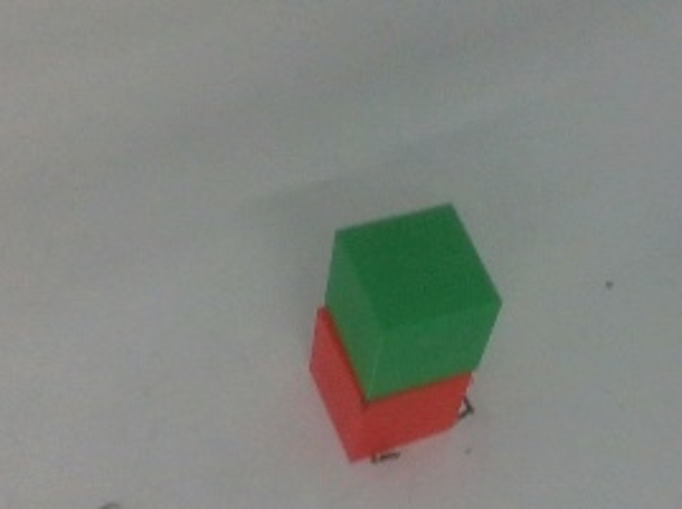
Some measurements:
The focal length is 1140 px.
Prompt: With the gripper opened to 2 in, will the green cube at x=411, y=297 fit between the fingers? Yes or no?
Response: No

